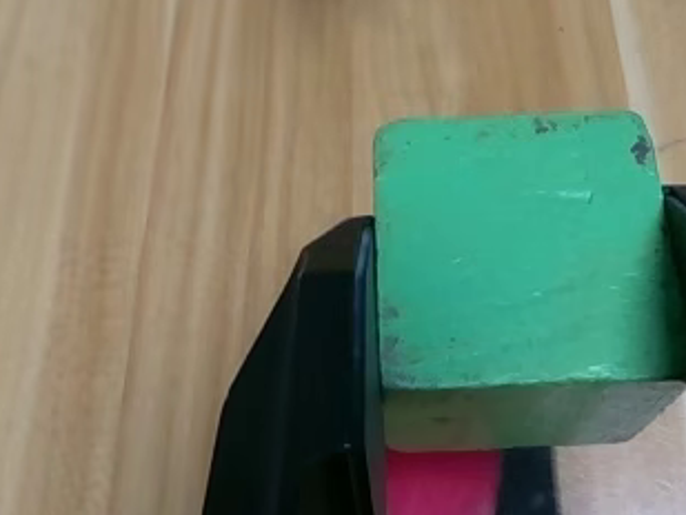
Relative to the camera, is point x=116, y=287 farther off than the green block @ x=522, y=280?
Answer:
Yes
Along the viewing direction, how far away is point x=636, y=98?
Answer:
Maybe 25 centimeters.
How far does point x=389, y=192 lie from the point of view of this shot?
Answer:
Roughly 13 centimeters from the viewpoint.
Let me know the depth of point x=425, y=438.
Answer:
Approximately 15 centimeters.
Please tell me the depth of point x=3, y=469 as seen from the camera.
Answer:
22 centimeters, roughly.
Can you tell how far point x=358, y=478 is from the camera?
Answer:
Point x=358, y=478 sits about 9 centimeters away.
For this image, determine the depth of point x=633, y=382.
Answer:
About 12 centimeters.
How far off is the green block @ x=522, y=280 from point x=358, y=478?
Answer:
It's about 5 centimeters.
